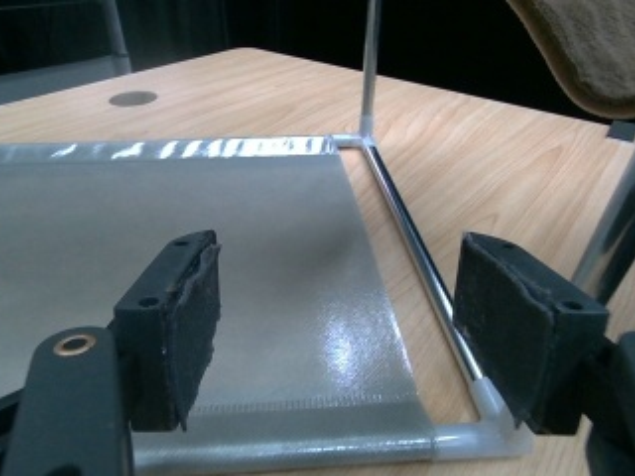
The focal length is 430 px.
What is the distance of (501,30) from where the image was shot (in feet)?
2.74

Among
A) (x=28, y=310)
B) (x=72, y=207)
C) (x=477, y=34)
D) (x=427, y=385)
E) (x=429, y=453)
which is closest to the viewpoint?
(x=429, y=453)

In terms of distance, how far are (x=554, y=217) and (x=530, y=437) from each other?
0.17 m

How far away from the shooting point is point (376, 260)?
0.24 m

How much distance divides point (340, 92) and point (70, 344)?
463 mm

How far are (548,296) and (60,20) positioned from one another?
1.92 m

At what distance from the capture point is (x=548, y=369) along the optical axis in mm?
72

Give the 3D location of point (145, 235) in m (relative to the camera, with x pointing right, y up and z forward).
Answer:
(-0.103, 0.002, 0.253)

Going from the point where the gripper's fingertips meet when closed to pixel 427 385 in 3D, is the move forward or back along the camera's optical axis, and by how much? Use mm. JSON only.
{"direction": "forward", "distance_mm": 64}

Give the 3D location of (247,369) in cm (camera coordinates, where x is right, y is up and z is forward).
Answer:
(-3.0, -5.5, 18.0)

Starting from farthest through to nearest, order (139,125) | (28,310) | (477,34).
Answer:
1. (477,34)
2. (139,125)
3. (28,310)

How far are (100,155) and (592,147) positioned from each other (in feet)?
1.35

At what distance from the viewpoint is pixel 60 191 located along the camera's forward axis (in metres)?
0.29

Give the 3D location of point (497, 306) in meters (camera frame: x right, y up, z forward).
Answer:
(0.035, -0.014, 0.087)

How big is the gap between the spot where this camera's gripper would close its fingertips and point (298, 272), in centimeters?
11.9

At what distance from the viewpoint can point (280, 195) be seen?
296mm

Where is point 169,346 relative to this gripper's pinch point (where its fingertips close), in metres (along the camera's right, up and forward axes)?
(-0.028, -0.010, -0.044)

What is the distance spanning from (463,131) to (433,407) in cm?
29.7

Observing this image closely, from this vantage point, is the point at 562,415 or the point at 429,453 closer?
the point at 562,415

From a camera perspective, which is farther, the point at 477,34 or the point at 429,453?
the point at 477,34

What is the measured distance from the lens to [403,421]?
16.4cm

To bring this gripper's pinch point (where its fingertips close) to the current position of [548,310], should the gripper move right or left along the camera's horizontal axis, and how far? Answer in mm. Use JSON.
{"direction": "right", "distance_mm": 34}

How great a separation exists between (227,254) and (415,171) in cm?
16.7

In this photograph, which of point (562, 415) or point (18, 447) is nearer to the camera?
point (18, 447)

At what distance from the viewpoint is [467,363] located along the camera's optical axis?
0.600 ft

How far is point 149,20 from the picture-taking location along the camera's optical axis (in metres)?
1.93

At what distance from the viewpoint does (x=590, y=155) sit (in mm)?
366
